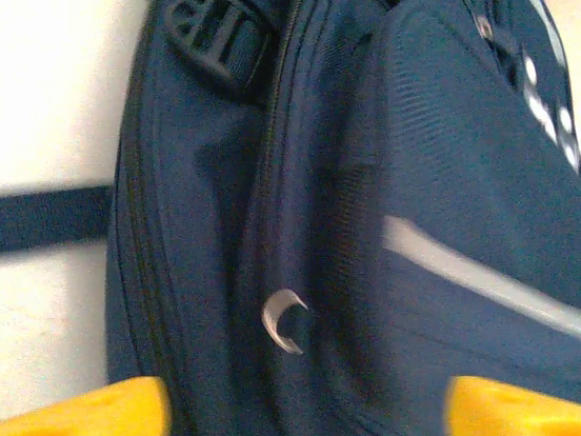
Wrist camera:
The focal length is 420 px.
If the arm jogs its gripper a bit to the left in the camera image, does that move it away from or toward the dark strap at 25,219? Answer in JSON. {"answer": "toward"}
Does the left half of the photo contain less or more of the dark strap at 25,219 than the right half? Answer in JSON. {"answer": "more"}
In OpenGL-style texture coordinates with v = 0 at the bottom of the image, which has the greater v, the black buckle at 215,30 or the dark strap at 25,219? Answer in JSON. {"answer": "the black buckle"}
